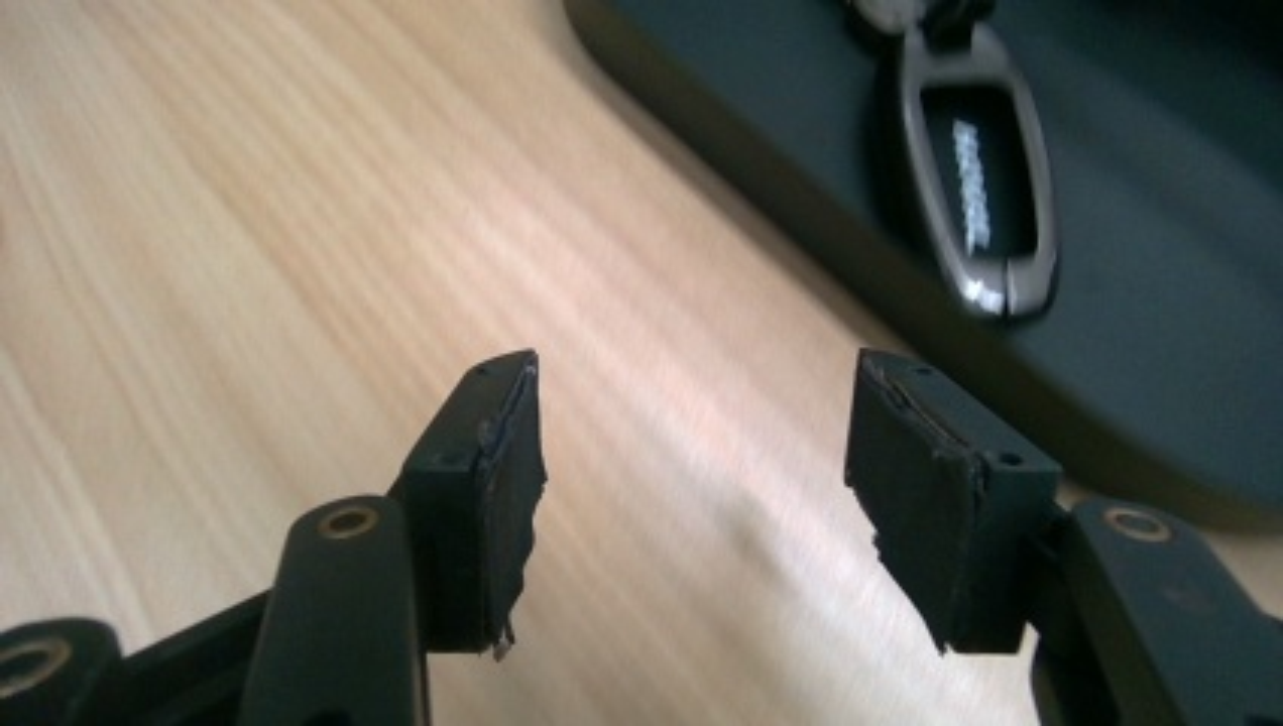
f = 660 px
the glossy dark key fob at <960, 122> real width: 1.5 in
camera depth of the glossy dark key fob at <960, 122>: 6.8 in
